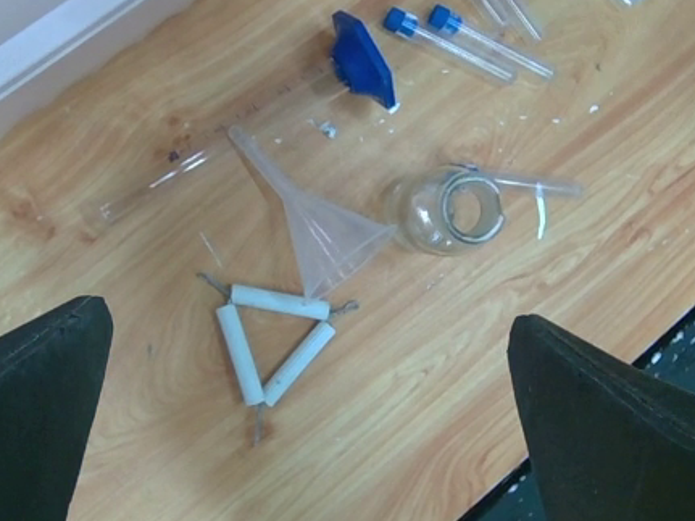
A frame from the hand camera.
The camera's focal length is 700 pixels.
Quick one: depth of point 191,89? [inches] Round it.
15 inches
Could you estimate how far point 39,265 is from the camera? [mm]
360 millimeters
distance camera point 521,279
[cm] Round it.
42 centimeters
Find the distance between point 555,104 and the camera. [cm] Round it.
42 centimeters
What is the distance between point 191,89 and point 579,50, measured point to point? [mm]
235 millimeters
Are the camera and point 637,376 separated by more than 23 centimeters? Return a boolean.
false
